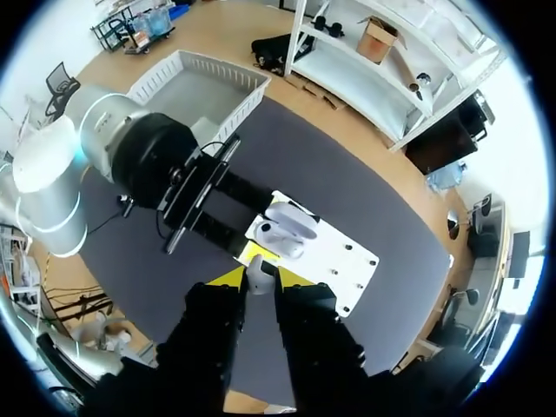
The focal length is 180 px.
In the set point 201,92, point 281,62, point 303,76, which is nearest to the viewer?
point 201,92

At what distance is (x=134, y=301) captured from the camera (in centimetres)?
30.2

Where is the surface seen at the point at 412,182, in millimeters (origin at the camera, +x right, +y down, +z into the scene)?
(1290, -178, 1254)

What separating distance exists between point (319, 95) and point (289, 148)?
123.8cm

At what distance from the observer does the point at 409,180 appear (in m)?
1.26

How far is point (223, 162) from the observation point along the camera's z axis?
164 mm

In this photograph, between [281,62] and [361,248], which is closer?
[361,248]

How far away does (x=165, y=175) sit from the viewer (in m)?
0.12

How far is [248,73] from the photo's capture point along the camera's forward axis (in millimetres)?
358

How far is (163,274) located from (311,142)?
440mm

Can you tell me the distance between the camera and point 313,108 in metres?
1.30

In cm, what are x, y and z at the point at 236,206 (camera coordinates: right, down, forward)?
(-6.0, 0.7, 36.1)

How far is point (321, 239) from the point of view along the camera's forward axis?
1.167ft

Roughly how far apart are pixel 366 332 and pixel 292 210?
0.43m

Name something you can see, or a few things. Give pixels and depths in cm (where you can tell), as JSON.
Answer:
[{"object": "white basket", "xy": [203, 82], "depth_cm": 42.1}, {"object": "open case", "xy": [280, 234], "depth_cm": 15.4}, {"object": "white earbud", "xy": [258, 271]}]

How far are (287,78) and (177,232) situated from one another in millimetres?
1617

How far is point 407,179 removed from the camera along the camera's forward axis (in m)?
1.26

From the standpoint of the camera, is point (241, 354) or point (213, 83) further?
point (213, 83)
